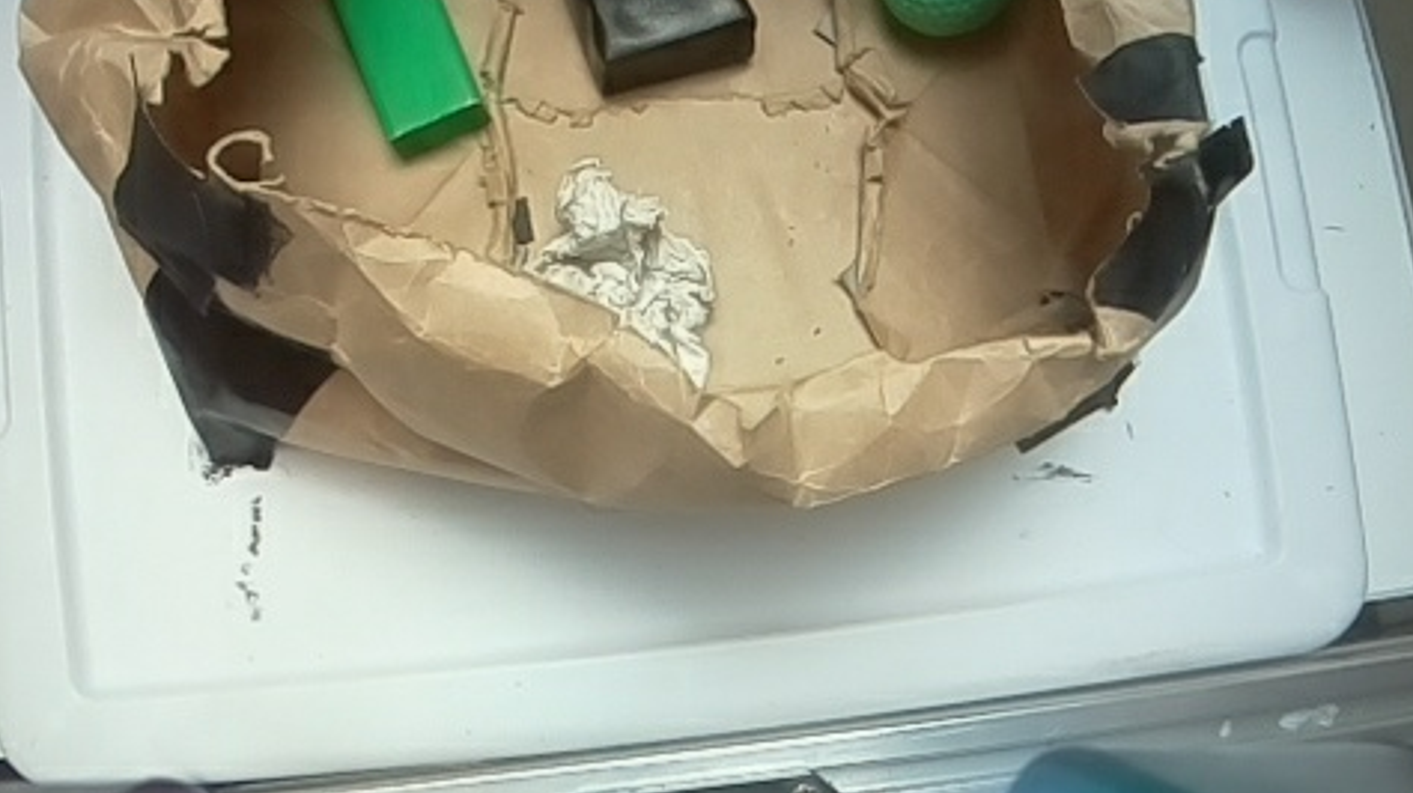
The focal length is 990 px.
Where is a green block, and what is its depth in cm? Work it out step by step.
Pixel: (403, 37)
Endpoints: (355, 60), (451, 21)
Apparent size = √((451 − 355)² + (60 − 21)²) = 104 px
Actual size ≈ 3.1 cm
Distance from the camera = focal length × actual size ÷ apparent size = 990 × 3.1 ÷ 104 = 29.5 cm
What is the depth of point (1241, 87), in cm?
29.3
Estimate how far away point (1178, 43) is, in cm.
19.4
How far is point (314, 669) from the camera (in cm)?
29.1
